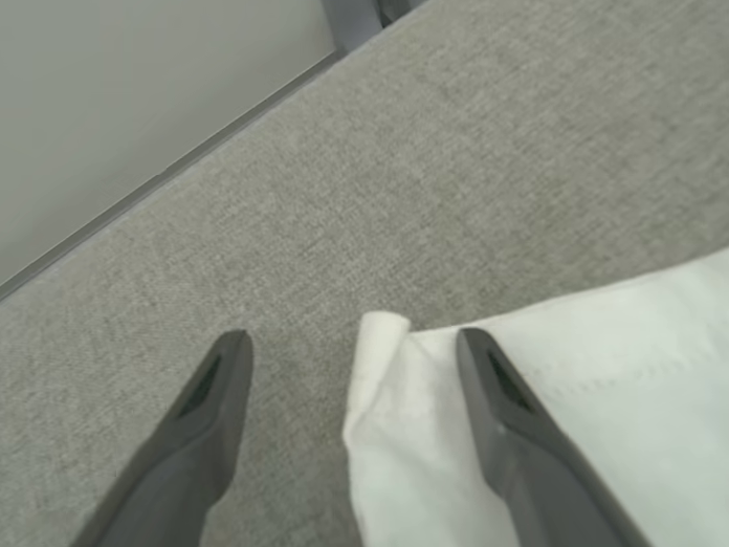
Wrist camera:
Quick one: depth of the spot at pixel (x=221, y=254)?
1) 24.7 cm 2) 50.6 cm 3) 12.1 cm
3
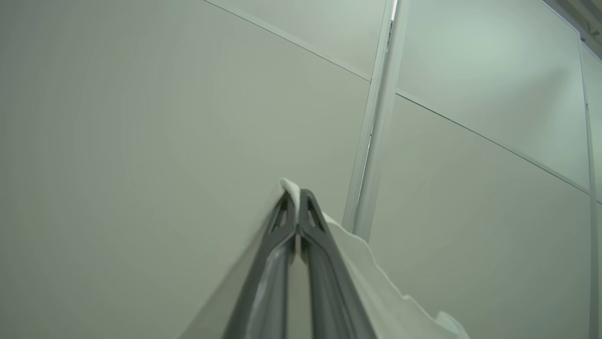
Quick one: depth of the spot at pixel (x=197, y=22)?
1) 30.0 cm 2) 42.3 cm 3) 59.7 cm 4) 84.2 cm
2
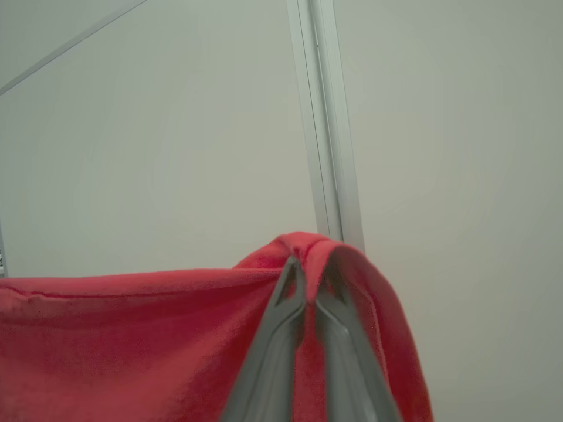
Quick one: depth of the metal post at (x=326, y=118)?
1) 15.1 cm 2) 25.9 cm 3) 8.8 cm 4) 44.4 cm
4
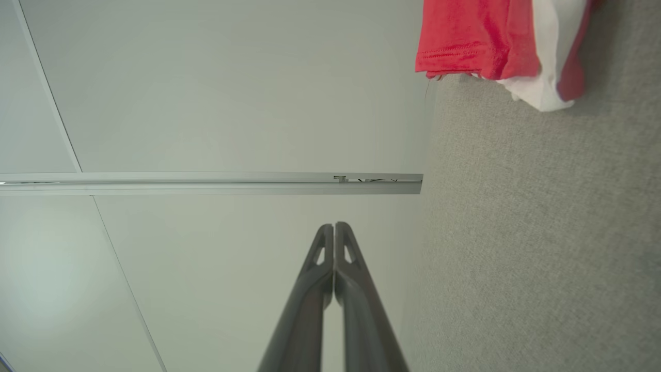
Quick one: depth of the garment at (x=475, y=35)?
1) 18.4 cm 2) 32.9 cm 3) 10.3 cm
1
